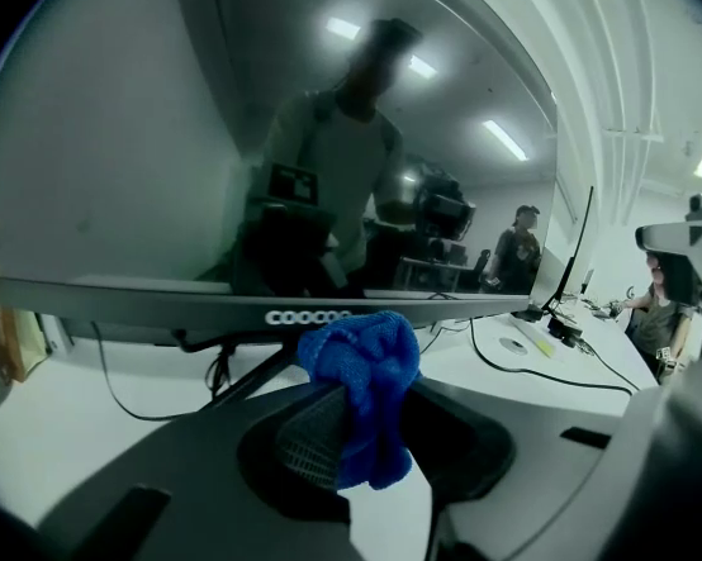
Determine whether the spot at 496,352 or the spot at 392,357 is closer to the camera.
the spot at 392,357
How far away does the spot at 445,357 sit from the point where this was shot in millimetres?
roughly 273 millimeters
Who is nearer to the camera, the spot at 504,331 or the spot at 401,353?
the spot at 401,353
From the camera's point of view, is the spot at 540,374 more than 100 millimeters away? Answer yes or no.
yes
